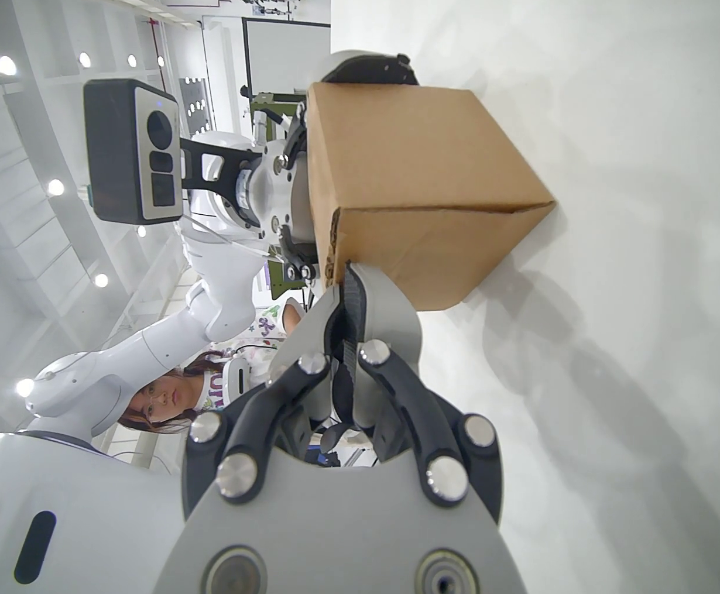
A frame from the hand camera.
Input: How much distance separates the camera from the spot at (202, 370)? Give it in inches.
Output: 36.1
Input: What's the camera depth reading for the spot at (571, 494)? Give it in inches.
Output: 4.0
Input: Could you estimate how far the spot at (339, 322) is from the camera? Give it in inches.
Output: 4.4
